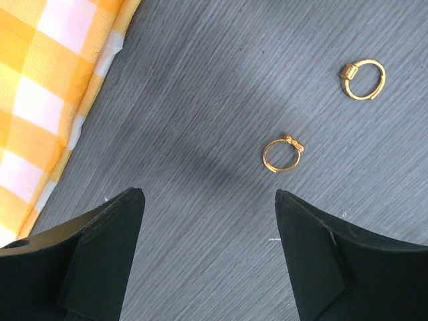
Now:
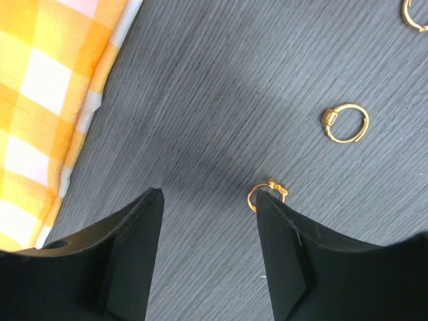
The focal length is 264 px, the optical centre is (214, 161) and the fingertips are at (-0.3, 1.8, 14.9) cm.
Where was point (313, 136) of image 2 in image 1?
[332, 92]
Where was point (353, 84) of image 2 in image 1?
[373, 40]
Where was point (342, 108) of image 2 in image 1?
[361, 63]
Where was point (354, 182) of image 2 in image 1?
[367, 141]
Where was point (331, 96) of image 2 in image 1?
[351, 52]
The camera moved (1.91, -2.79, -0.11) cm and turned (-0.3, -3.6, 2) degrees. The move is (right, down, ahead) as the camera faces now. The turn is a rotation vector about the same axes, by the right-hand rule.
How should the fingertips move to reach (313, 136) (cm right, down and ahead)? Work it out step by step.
In image 1: (332, 92)
Lens distortion: small
Without the rotation = (332, 92) rotated by (0.3, 3.6, -2) degrees = (350, 84)
Shift in y = 84 − 136 = -52 px
Pixels from centre = 84 − 161 = -77 px
Depth = (focal length × move down − pixels from centre × move ahead) / shift = (264 × (-2.79) − (-77) × (-0.11)) / (-52) = (-736.56 − 8.47) / (-52) = -745.03 / (-52) = 14.3 cm
Right of the camera = (x − centre x) × depth / focal length = (313 − 214) × 14.3 / 264 = 5.4 cm
Down from the camera = (y − centre y) × depth / focal length = (136 − 161) × 14.3 / 264 = -1.4 cm
Offset = (right, down, depth) − fingertips = (5.4, -1.4, 14.3) − (-0.3, 1.8, 14.9) = (5.7, -3.2, -0.6) cm
Between the fingers? no
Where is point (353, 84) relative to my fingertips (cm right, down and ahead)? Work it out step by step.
In image 1: (373, 40)
Lens distortion: small
Without the rotation = (373, 40) rotated by (0.3, 3.6, -2) degrees = (392, 27)
Shift in y = 27 − 84 = -57 px
Pixels from centre = 27 − 161 = -134 px
Depth = (focal length × move down − pixels from centre × move ahead) / shift = (264 × (-2.79) − (-134) × (-0.11)) / (-57) = (-736.56 − 14.74) / (-57) = -751.3 / (-57) = 13.2 cm
Right of the camera = (x − centre x) × depth / focal length = (353 − 214) × 13.2 / 264 = 7.0 cm
Down from the camera = (y − centre y) × depth / focal length = (84 − 161) × 13.2 / 264 = -3.9 cm
Offset = (right, down, depth) − fingertips = (7.0, -3.9, 13.2) − (-0.3, 1.8, 14.9) = (7.3, -5.7, -1.7) cm
Between the fingers? no
